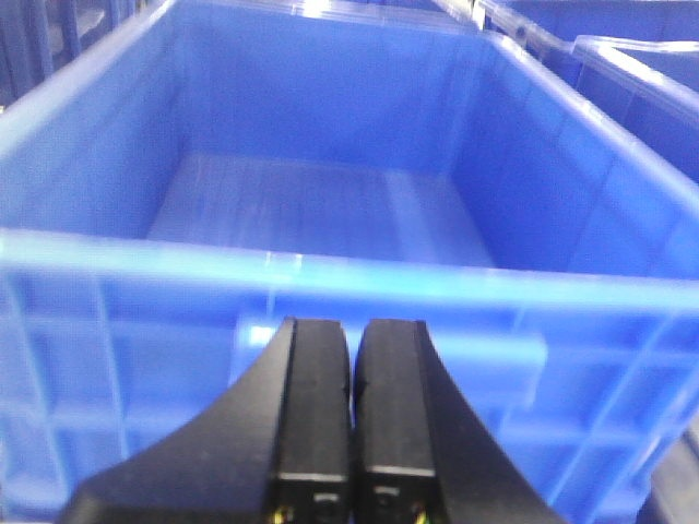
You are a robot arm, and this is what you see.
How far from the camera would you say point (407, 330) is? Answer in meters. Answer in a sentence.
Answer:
The camera sees point (407, 330) at a depth of 0.10 meters.
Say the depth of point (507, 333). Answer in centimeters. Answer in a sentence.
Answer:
The range from the camera to point (507, 333) is 19 centimeters.
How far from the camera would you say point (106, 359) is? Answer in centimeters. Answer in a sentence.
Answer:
In this image, the depth of point (106, 359) is roughly 20 centimeters.
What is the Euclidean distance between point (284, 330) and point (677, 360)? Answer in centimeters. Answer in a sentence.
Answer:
Going straight from point (284, 330) to point (677, 360) covers 18 centimeters.
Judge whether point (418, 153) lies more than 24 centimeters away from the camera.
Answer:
yep
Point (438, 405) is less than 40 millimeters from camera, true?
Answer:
nope
